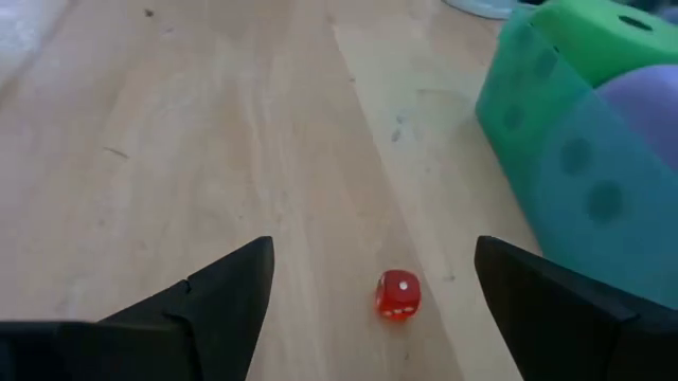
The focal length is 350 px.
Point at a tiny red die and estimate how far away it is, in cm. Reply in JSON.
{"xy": [398, 294], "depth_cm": 12.7}
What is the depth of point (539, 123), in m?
0.18
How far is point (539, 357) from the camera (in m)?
0.08
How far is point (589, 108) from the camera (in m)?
0.15
